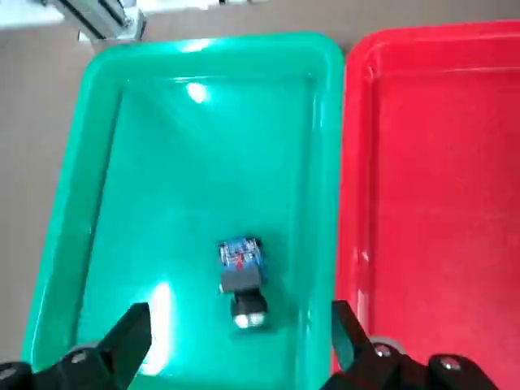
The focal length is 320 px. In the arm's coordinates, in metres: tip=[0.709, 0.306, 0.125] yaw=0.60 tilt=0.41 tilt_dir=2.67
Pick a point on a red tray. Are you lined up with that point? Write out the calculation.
Red tray: at (428, 264)
Spot straight below the gripper: (280, 293)
Gap right in the image ≈ 0.118 m
Gap up in the image ≈ 0.022 m
Image right, in the arm's axes = (cos(yaw), sin(yaw)) = (cos(0.60), sin(0.60)) = (0.825, 0.565)
Image up, in the arm's axes = (-sin(yaw), cos(yaw)) = (-0.565, 0.825)
Move = gap right × image right + gap up × image up = 0.118 × (0.825, 0.565) + 0.022 × (-0.565, 0.825) = (0.085, 0.085) m
New position = tip + move = (0.709, 0.306) + (0.085, 0.085) = (0.794, 0.391) m
Length of the move = √(0.085² + 0.085²) = 0.120 m
Lined up (within 0.02 m)? 0.120 ≥ 0.02, so no
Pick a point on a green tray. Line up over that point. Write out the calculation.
Green tray: at (205, 140)
Spot straight below the gripper: (280, 293)
Gap right in the image ≈ -0.072 m
Gap up in the image ≈ 0.145 m
Image right, in the arm's axes = (cos(yaw), sin(yaw)) = (cos(0.60), sin(0.60)) = (0.825, 0.565)
Image up, in the arm's axes = (-sin(yaw), cos(yaw)) = (-0.565, 0.825)
Move = gap right × image right + gap up × image up = -0.072 × (0.825, 0.565) + 0.145 × (-0.565, 0.825) = (-0.141, 0.079) m
New position = tip + move = (0.709, 0.306) + (-0.141, 0.079) = (0.568, 0.385) m
Length of the move = √((-0.141)² + 0.079²) = 0.162 m
Lined up before moving (within 0.02 m)? 0.162 ≥ 0.02, so no
